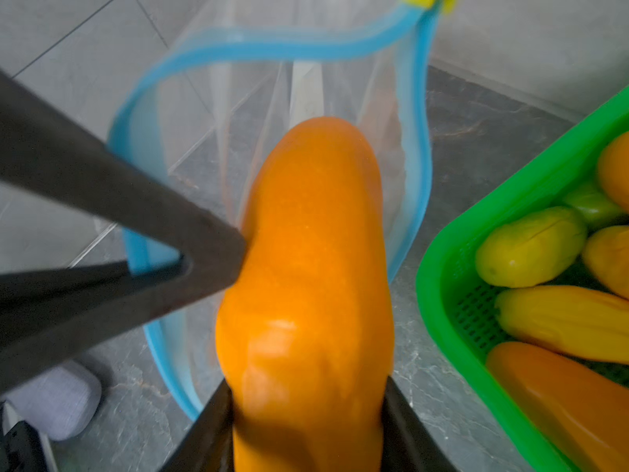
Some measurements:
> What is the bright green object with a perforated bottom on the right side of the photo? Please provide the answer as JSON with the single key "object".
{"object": "basket"}
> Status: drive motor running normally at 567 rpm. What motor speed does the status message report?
567 rpm
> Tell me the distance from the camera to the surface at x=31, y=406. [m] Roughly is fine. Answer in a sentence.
That's 0.30 m.
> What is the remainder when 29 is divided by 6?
The remainder is 5.
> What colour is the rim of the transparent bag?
The rim of the transparent bag is light blue.
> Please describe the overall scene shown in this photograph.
A dark gripper holds a glossy, elongated orange item in front of an open transparent bag with a blue rim. To the right, a green basket contains several yellow, orange and greenish items resembling fruit. The background is a grey surface with a marbled appearance.
